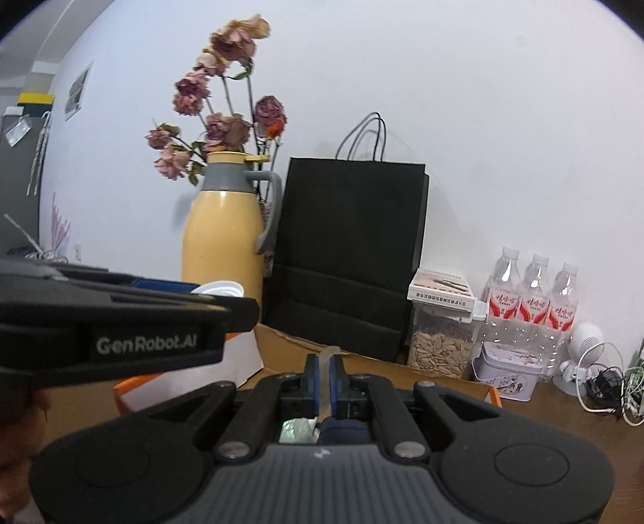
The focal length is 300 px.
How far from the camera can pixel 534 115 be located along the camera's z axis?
15.22 inches

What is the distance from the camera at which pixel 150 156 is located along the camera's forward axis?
0.806m

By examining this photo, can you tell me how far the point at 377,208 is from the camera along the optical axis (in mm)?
450

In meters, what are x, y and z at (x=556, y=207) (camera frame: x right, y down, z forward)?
(0.428, -0.152, 0.412)

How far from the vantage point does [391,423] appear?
0.067 metres

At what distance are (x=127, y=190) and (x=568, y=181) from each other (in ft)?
4.220

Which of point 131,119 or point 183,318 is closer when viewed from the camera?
point 183,318

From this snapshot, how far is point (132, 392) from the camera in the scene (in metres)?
0.220

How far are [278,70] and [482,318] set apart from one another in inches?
27.01

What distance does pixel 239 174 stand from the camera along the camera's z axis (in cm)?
41.4

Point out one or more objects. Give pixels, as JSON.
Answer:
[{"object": "thin translucent strip", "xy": [327, 356]}]

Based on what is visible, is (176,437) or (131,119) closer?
(176,437)

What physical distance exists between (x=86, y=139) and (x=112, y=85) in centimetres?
33.3

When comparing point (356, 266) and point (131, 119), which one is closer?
point (356, 266)

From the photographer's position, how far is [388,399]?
3.21 inches

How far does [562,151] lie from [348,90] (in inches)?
17.67

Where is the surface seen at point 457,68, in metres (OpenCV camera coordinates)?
(0.264, -0.437, 0.424)

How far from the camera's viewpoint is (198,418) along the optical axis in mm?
66
